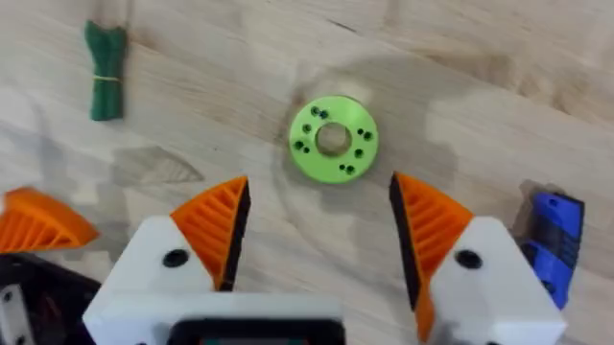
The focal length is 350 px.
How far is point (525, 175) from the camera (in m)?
0.360
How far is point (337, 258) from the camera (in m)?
0.397
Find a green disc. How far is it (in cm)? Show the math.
Pixel: (334, 139)
Edge pixels: (289, 139), (378, 139)
Size in pixels = 378 - 289 = 89 px
Physical size ~ 8.9 cm
Distance = focal length * physical size / size in pixels = 350 * 8.9 / 89 = 35.0 cm
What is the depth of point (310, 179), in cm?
38.1
